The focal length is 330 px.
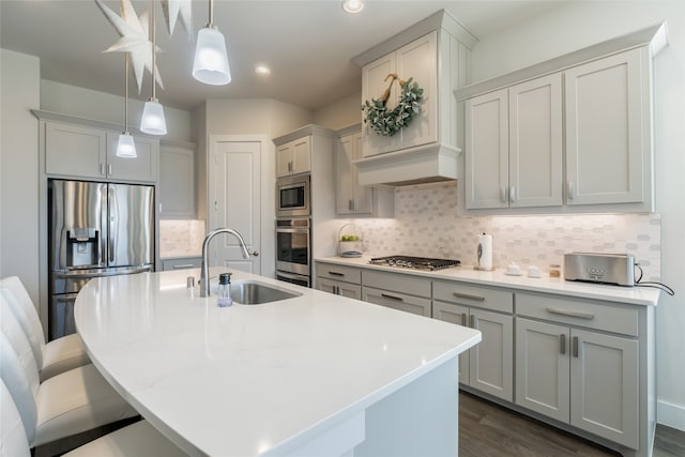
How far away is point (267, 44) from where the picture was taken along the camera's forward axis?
2.86 m

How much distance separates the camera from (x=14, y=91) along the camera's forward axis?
300 centimetres

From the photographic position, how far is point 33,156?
308cm

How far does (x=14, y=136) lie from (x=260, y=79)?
7.61 feet

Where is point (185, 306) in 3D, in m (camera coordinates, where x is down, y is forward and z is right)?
(0.36, 1.51, -0.73)

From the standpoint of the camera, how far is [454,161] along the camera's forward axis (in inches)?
104

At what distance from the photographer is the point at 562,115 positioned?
2.09 meters

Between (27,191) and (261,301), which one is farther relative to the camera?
(27,191)

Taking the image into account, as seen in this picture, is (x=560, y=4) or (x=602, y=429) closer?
(x=602, y=429)

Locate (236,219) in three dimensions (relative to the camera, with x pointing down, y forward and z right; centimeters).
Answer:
(-10, 395, -129)

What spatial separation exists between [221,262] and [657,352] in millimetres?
3930

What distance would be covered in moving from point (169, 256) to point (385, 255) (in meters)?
2.57

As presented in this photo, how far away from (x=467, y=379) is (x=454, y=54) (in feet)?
8.16

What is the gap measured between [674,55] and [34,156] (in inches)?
199

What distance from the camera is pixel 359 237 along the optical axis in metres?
3.79

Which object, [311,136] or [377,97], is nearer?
[377,97]

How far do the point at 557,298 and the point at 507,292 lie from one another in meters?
0.27

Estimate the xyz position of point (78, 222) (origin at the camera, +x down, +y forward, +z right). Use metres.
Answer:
(-0.06, 3.17, -2.57)

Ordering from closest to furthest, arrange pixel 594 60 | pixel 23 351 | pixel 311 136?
pixel 23 351
pixel 594 60
pixel 311 136

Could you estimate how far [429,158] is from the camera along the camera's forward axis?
8.37 ft

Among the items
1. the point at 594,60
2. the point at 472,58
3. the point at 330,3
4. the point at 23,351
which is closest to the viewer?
the point at 23,351

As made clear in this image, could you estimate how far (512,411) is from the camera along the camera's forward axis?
2160 millimetres

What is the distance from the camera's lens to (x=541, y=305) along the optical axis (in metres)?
1.95
